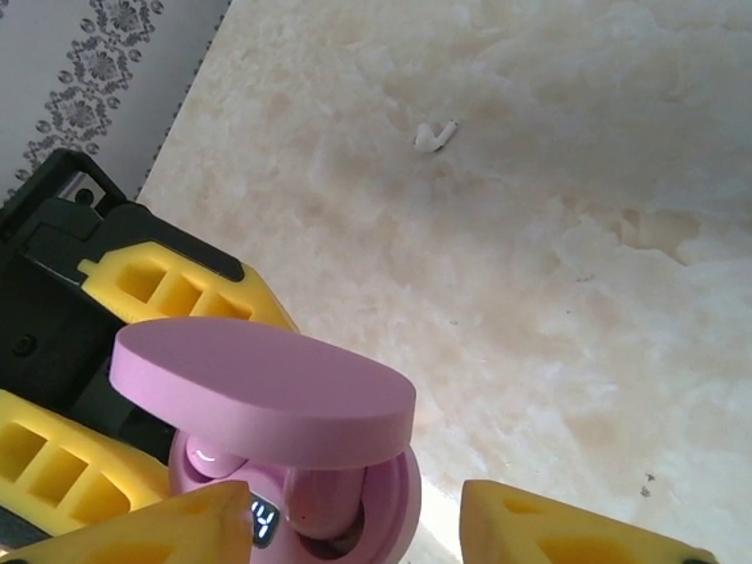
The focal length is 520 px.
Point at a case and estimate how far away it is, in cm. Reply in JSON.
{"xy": [387, 515], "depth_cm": 9.3}
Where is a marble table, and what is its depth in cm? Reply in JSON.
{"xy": [564, 250], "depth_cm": 30.9}
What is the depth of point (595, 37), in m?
0.323
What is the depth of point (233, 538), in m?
0.082
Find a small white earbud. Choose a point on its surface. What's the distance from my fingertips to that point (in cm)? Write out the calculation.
Where the fingertips would meet: at (356, 505), depth ≈ 9.3 cm
Small white earbud: at (430, 138), depth ≈ 37.8 cm
Ahead = object depth - fingertip depth = 37.8 - 9.3 = 28.5 cm
Right of the fingertips ≈ 5.5 cm
Down from the fingertips ≈ -16.0 cm
Total distance = √(ahead² + right² + down²) = √(28.5² + 5.5² + (-16.0)²) = 33.1 cm
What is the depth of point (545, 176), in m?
0.325
